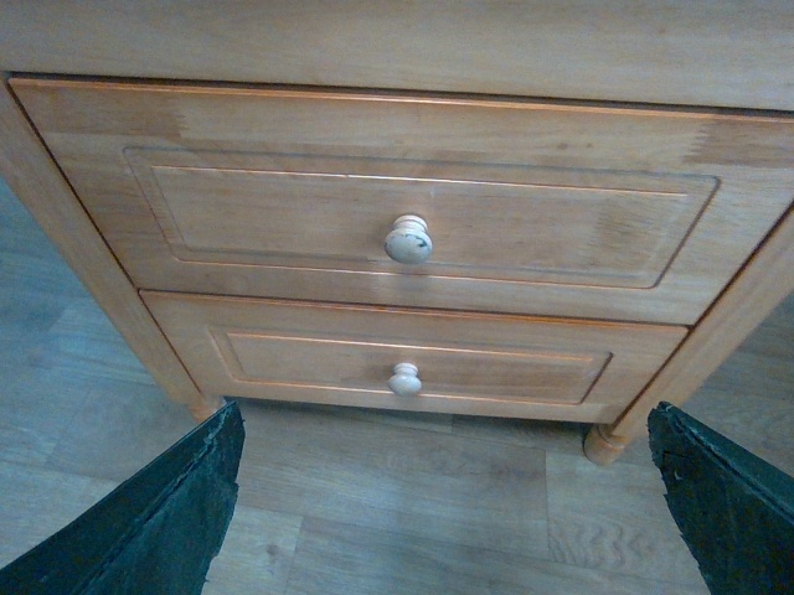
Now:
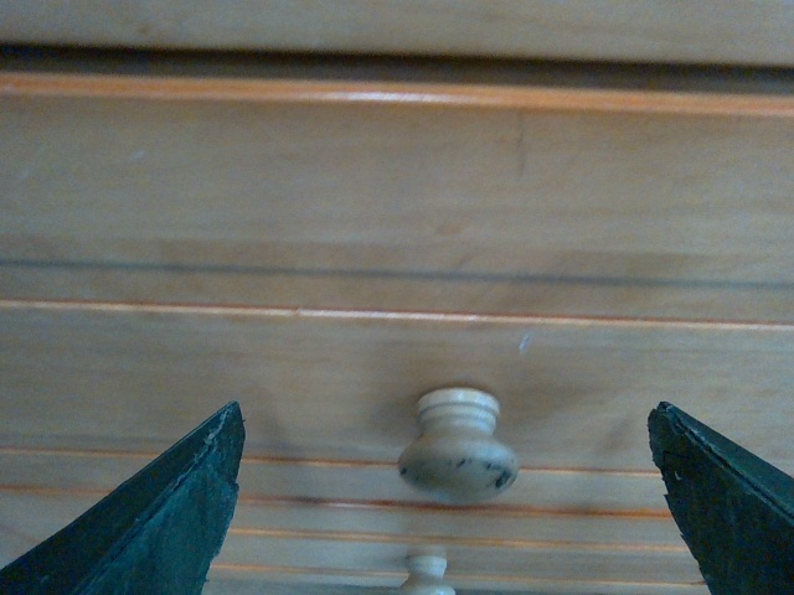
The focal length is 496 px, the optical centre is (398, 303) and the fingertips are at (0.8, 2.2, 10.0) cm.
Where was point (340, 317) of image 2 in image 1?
[363, 178]
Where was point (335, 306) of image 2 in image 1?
[361, 173]
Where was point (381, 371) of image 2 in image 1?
[378, 206]
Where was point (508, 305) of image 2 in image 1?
[424, 173]
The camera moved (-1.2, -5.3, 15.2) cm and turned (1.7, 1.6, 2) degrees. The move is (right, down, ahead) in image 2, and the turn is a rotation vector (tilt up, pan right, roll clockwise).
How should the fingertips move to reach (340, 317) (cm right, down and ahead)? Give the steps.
Match in image 1: (363, 178)
Lens distortion: small
Without the rotation = (363, 178) rotated by (-1.7, -1.6, -2) degrees = (345, 195)
Disparity in y = 195 − 317 = -122 px
Pixels from centre = 195 − 303 = -108 px
Depth = (focal length × move down − pixels from centre × move ahead) / disparity = (496 × (-5.3) − (-108) × 15.2) / (-122) = (-2628.8 − (-1641.6)) / (-122) = -987.2 / (-122) = 8.1 cm
Right of the camera = (x − centre x) × depth / focal length = (340 − 398) × 8.1 / 496 = -0.9 cm
Down from the camera = (y − centre y) × depth / focal length = (317 − 303) × 8.1 / 496 = 0.2 cm
From the fingertips = (right, down, depth) − fingertips = (-0.9, 0.2, 8.1) − (0.8, 2.2, 10.0) = (-1.7, -2.0, -1.9) cm
Between the fingers? no
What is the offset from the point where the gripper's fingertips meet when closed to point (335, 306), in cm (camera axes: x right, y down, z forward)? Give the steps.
Match in image 1: (361, 173)
Lens distortion: small
Without the rotation = (361, 173) rotated by (-1.7, -1.6, -2) degrees = (343, 190)
Disparity in y = 190 − 306 = -116 px
Pixels from centre = 190 − 303 = -113 px
Depth = (focal length × move down − pixels from centre × move ahead) / disparity = (496 × (-5.3) − (-113) × 15.2) / (-116) = (-2628.8 − (-1717.6)) / (-116) = -911.2 / (-116) = 7.9 cm
Right of the camera = (x − centre x) × depth / focal length = (335 − 398) × 7.9 / 496 = -1.0 cm
Down from the camera = (y − centre y) × depth / focal length = (306 − 303) × 7.9 / 496 = 0.0 cm
From the fingertips = (right, down, depth) − fingertips = (-1.0, 0.0, 7.9) − (0.8, 2.2, 10.0) = (-1.8, -2.2, -2.1) cm
Between the fingers? no
